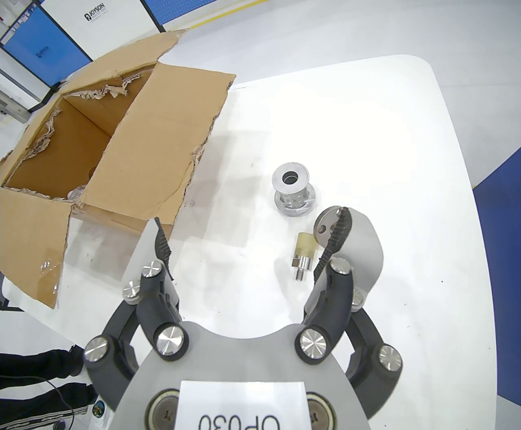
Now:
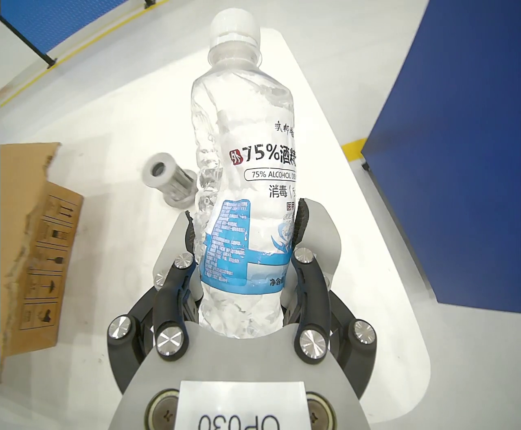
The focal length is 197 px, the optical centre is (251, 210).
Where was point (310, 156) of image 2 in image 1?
[438, 206]
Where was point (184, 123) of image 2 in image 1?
[305, 132]
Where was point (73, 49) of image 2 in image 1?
[186, 26]
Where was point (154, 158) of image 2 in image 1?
[288, 166]
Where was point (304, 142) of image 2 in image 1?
[434, 189]
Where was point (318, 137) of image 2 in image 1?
[452, 189]
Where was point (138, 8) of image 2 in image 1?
out of view
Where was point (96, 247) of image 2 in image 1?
[200, 223]
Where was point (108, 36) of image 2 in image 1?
[220, 20]
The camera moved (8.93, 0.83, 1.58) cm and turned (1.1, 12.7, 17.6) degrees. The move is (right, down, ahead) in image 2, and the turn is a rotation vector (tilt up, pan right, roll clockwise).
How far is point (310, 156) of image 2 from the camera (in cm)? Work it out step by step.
In image 1: (438, 206)
Lens distortion: too large to triangulate
Depth by eye ≈ 25.9 cm
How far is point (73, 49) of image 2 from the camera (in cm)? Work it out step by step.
In image 1: (186, 26)
Lens distortion: too large to triangulate
Depth by eye ≈ 201.9 cm
